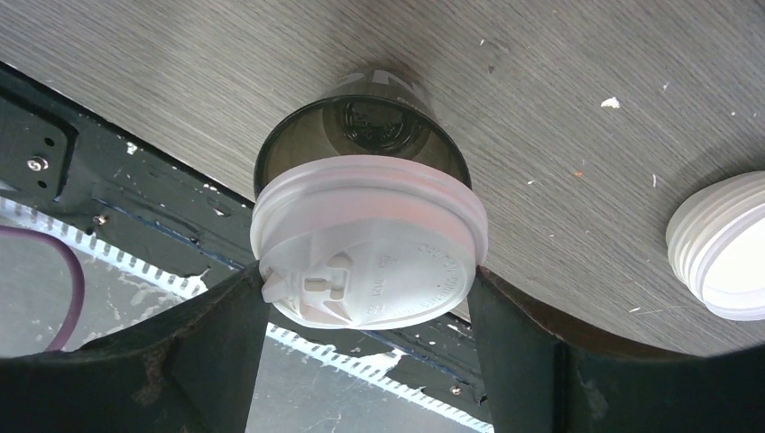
Edge to edge, the white sip lid near (370, 227) spans 3 inches.
The lidless black cup appears at a camera distance of 6 inches.
